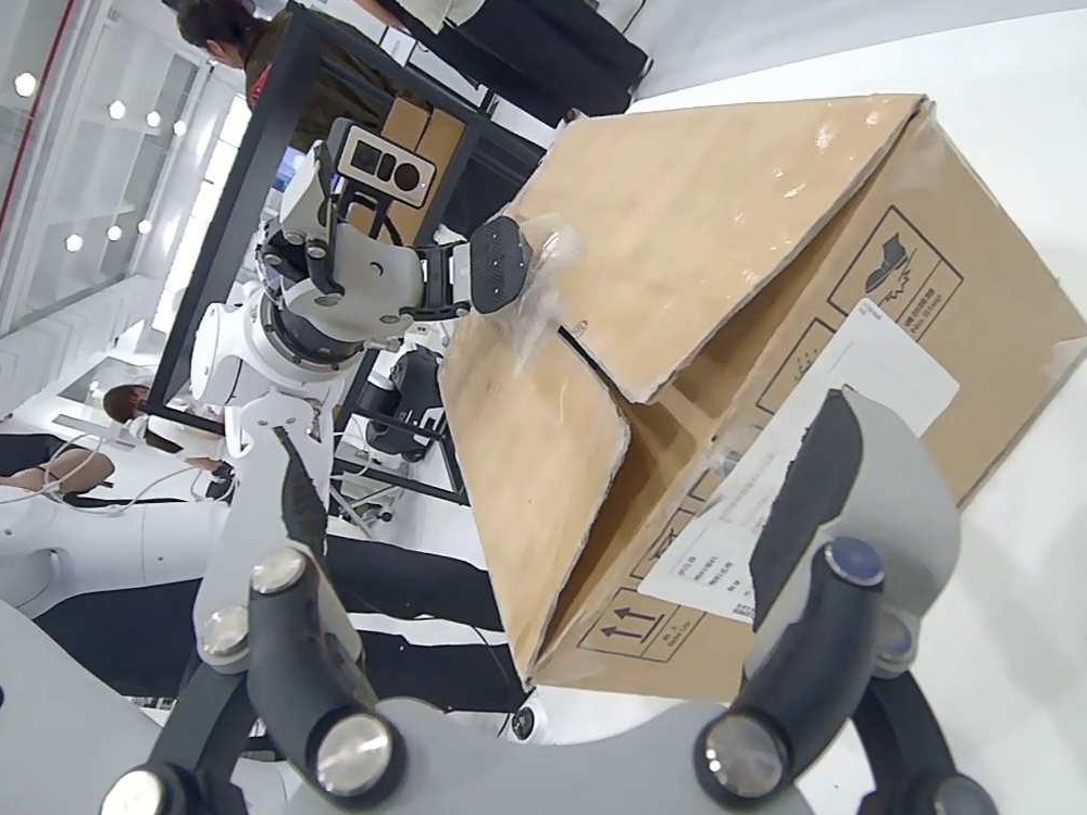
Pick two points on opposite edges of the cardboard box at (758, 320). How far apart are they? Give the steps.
Actual size ≈ 25.2 cm
Opposite edges: (484, 550), (959, 153)
Size in the image = √((959 − 484)² + (550 − 153)²) = 619 px
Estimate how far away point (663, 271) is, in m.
0.204
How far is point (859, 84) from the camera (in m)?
0.404
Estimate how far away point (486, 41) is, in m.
1.864
